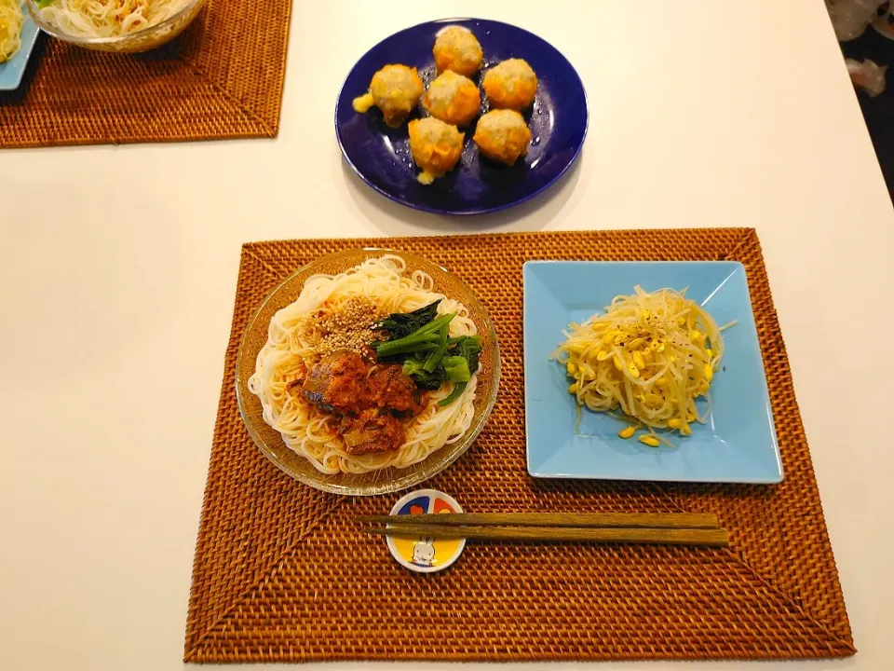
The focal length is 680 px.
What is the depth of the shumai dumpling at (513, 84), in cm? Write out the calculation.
Endpoints: (481, 84), (537, 84)
True span ≈ 4.6 cm
Span in the image = 537 - 481 = 56 px
Distance = focal length · true span / span in the image = 680 · 4.6 / 56 = 55.9 cm
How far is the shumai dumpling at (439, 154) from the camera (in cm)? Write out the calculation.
Endpoints: (427, 116), (427, 184)
True span ≈ 5.3 cm
Span in the image = 184 - 116 = 68 px
Distance = focal length · true span / span in the image = 680 · 5.3 / 68 = 53.0 cm
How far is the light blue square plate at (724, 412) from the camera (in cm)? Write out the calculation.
Endpoints: (524, 377), (767, 379)
True span ≈ 16.4 cm
Span in the image = √((767 - 524)² + (379 - 377)²) = 243 px
Distance = focal length · true span / span in the image = 680 · 16.4 / 243 = 45.9 cm
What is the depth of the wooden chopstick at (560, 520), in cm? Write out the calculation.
Endpoints: (358, 520), (718, 520)
True span ≈ 22.9 cm
Span in the image = 718 - 358 = 360 px
Distance = focal length · true span / span in the image = 680 · 22.9 / 360 = 43.3 cm
